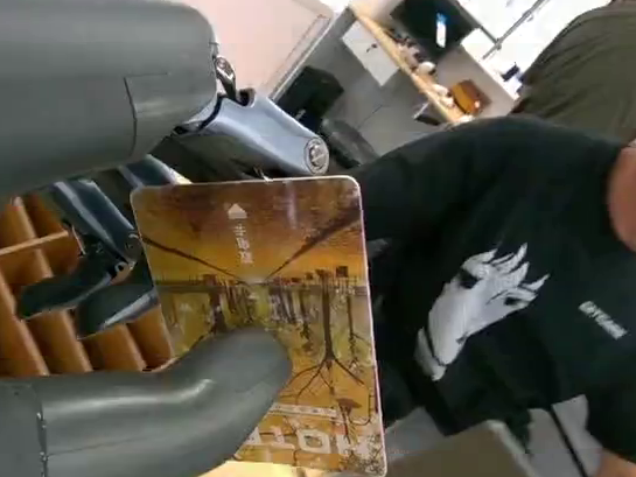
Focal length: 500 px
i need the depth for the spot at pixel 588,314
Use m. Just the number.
0.579
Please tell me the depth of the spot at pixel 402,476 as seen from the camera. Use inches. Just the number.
12.1
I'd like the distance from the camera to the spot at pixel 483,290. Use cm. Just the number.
61.3
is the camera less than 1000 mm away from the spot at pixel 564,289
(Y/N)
Y
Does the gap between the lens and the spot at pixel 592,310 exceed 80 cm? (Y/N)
N
